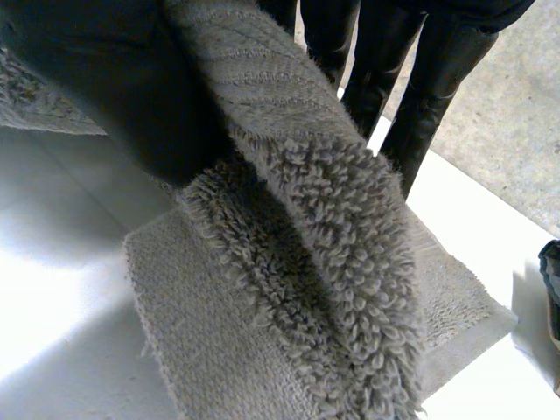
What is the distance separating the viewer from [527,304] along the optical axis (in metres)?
0.29

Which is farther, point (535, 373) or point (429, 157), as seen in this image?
point (429, 157)

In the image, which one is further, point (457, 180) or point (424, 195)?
point (457, 180)

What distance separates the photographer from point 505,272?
0.32 metres

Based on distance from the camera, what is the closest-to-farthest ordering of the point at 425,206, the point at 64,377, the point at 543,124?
the point at 64,377
the point at 425,206
the point at 543,124

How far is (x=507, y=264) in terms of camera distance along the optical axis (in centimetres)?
34.1

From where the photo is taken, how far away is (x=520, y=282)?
1.047 feet

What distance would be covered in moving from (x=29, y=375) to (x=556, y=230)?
66.3 centimetres

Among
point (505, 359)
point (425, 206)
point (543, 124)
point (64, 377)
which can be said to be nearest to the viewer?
point (64, 377)

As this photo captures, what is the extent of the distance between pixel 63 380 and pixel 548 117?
2.059 ft

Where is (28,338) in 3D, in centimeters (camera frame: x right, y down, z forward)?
(-8.0, 4.2, 11.0)

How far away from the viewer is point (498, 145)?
0.54 metres

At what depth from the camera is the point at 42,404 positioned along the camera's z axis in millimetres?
100

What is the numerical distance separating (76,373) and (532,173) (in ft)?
2.05

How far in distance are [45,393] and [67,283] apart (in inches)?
1.47

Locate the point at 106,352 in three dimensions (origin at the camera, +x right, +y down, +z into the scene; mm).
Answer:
(-58, 49, 116)

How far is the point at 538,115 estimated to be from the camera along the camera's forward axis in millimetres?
498

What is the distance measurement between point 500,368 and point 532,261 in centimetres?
23.7

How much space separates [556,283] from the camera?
0.797 feet

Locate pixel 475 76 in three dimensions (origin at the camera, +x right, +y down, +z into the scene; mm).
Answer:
(303, -200, 522)

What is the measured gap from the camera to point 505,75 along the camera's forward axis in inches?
19.83

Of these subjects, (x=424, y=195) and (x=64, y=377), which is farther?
(x=424, y=195)
